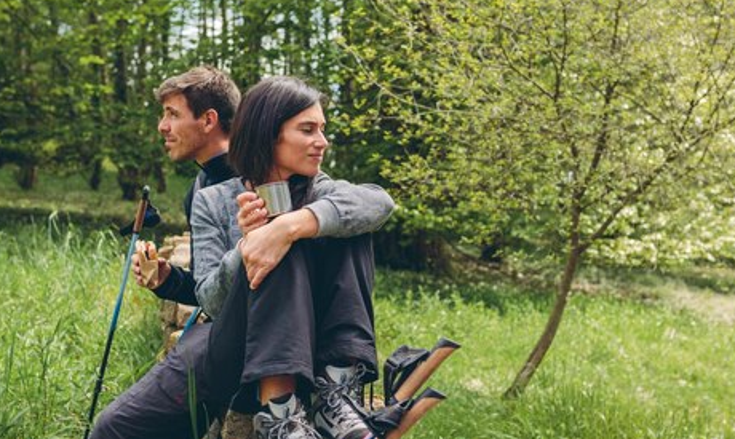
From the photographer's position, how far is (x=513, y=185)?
180 inches

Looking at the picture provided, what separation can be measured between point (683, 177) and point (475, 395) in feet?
5.79

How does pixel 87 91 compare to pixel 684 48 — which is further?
pixel 87 91

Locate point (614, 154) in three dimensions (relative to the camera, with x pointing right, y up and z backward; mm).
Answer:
(1322, 349, -4372)

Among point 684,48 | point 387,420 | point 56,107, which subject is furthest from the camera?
point 56,107

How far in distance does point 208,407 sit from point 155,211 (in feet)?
2.57

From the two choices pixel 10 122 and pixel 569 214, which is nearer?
pixel 569 214

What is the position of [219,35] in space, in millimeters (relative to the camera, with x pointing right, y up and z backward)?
(-1863, 2310, -10139)

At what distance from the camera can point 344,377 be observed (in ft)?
7.25

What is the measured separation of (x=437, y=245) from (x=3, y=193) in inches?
374

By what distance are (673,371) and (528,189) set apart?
2.78 metres

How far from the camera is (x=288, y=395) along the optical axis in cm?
208

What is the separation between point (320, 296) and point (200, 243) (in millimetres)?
477

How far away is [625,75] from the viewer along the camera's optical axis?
4199 millimetres

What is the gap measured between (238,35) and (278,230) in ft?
27.2

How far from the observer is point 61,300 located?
4492 millimetres

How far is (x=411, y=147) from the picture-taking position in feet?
26.5

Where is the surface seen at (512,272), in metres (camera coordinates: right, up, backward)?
(2.02, -0.74, -11.30)

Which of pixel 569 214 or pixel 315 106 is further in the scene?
pixel 569 214

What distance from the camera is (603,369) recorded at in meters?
6.19

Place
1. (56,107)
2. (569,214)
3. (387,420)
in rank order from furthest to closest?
(56,107), (569,214), (387,420)

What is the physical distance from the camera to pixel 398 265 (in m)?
10.6

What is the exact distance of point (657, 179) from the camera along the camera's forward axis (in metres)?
4.37
